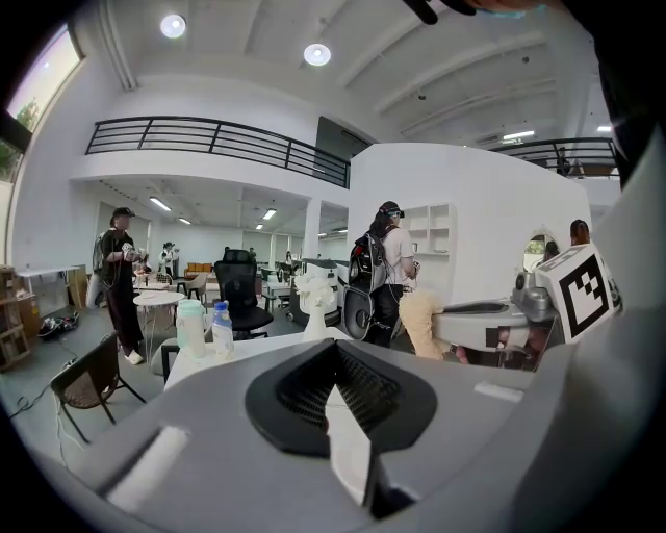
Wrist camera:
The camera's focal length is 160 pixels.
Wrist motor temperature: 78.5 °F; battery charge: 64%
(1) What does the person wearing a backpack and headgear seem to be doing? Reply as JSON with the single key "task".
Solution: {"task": "operating or testing equipment while standing"}
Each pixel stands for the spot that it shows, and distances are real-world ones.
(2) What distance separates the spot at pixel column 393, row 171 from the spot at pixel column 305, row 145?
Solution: approx. 2.15 meters
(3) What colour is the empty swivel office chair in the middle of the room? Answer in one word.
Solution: Black
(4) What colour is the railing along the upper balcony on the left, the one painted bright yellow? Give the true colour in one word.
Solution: Black
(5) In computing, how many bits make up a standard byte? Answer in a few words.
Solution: Eight bits
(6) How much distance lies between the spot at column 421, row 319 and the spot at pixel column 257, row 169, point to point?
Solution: approx. 3.44 meters
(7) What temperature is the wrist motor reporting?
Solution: 78.5 °F
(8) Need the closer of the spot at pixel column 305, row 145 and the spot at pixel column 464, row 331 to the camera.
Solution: the spot at pixel column 464, row 331
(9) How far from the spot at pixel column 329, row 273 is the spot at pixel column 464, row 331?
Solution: approx. 2.34 meters
